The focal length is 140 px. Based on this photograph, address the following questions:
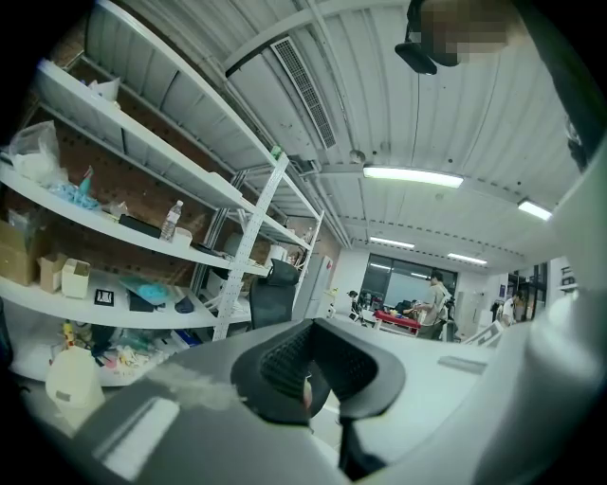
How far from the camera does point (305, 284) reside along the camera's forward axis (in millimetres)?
2403

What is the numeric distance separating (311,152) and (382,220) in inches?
91.79

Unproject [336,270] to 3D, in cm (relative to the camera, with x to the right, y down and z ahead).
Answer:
(102.3, 85.8, 482.6)

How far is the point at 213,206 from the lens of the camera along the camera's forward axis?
1.199 m

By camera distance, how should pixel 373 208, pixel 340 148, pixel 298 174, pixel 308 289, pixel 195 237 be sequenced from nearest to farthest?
pixel 195 237, pixel 340 148, pixel 298 174, pixel 308 289, pixel 373 208

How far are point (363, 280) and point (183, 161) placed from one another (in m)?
4.963

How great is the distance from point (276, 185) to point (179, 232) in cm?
76.2

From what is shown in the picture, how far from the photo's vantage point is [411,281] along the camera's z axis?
156.10 inches

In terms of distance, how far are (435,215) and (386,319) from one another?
213.0 cm

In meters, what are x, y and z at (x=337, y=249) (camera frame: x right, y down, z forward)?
(1.038, 0.136, 4.772)

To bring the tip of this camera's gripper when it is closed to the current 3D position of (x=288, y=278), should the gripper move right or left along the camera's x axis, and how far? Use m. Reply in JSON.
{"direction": "left", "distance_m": 0.134}

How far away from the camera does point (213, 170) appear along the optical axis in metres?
1.138

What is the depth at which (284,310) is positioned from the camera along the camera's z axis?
0.989 meters

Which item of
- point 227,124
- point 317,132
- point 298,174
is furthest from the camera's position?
point 298,174

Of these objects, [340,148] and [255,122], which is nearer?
[255,122]

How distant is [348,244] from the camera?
451.7cm

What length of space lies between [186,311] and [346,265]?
4.583 m

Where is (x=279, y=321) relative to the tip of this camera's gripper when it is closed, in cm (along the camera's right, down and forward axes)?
(-19.7, 47.7, 81.0)

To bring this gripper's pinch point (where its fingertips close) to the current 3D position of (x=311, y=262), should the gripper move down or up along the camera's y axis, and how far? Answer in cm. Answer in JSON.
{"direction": "down", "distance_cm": 24.9}

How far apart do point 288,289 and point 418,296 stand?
186.77 inches

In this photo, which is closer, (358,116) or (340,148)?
(358,116)

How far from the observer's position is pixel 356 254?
4.765m

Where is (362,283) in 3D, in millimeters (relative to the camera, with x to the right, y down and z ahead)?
(1859, 1264, 4473)

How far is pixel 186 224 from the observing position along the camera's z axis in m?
1.060

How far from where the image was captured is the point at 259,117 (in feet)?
4.079

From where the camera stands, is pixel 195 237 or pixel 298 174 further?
pixel 298 174

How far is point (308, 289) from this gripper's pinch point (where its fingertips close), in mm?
2356
